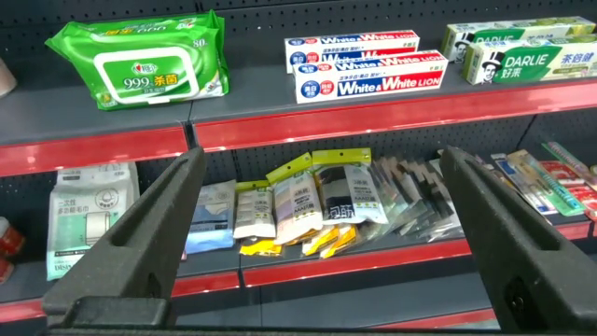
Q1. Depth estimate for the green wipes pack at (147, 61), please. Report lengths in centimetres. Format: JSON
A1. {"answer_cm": 39.0}

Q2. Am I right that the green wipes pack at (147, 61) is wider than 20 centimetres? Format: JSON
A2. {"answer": false}

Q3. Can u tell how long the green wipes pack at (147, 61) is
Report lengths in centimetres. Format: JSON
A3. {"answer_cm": 18.2}

